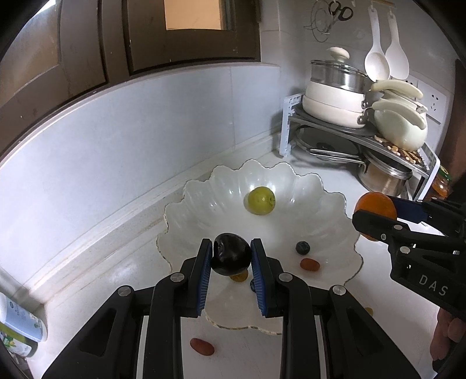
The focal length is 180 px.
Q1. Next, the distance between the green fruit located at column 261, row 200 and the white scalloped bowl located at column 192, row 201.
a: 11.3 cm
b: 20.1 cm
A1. a

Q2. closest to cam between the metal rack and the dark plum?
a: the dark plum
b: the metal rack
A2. a

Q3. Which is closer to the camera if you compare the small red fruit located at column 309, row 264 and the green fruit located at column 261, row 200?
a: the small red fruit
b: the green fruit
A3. a

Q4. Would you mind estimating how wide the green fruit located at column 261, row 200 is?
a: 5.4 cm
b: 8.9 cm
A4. a

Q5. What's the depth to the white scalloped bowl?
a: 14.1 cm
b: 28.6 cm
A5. b

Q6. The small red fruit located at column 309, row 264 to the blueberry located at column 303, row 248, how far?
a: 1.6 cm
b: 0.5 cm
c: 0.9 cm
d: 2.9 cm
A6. d

